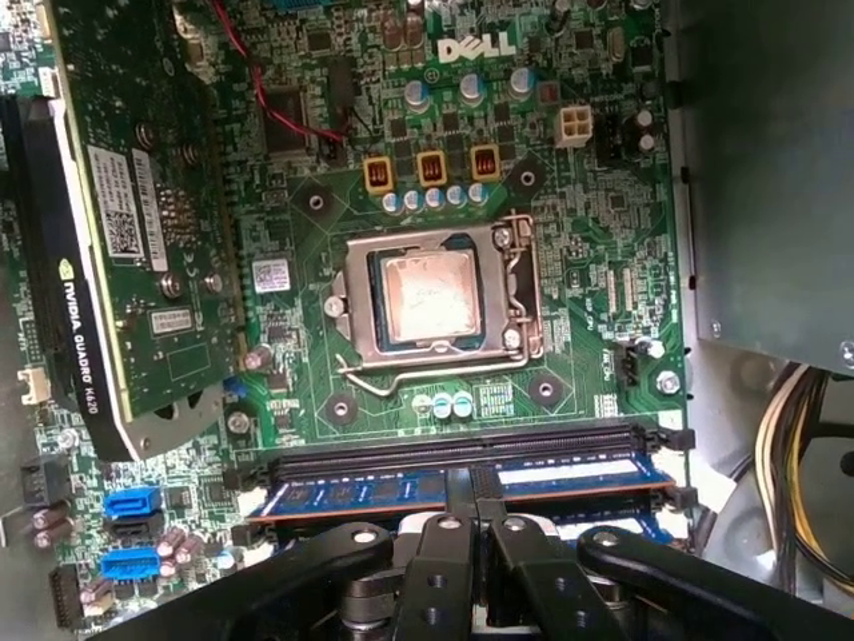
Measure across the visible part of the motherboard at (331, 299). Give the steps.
Physical size ~ 24.3 cm
Edges: (18, 319), (678, 277)
Size in pixels = sqrt((678 - 18)**2 + (319 - 277)**2) = 661 px
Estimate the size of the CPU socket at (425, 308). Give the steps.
Physical size ~ 7.3 cm
Edges: (334, 323), (538, 291)
Size in pixels = sqrt((538 - 334)**2 + (323 - 291)**2) = 206 px
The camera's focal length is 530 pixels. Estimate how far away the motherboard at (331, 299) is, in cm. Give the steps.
Distance from the camera = focal length * physical size / size in pixels = 530 * 24.3 / 661 = 19.5 cm
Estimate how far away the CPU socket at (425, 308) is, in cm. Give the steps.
Distance from the camera = focal length * physical size / size in pixels = 530 * 7.3 / 206 = 18.8 cm
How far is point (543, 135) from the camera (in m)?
0.18
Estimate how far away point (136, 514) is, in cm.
19.7
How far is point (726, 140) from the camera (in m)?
0.16
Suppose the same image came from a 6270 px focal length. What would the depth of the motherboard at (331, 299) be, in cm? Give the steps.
Distance from the camera = focal length * physical size / size in pixels = 6270 * 24.3 / 661 = 230.5 cm
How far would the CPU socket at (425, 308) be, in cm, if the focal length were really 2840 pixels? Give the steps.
Distance from the camera = focal length * physical size / size in pixels = 2840 * 7.3 / 206 = 100.6 cm
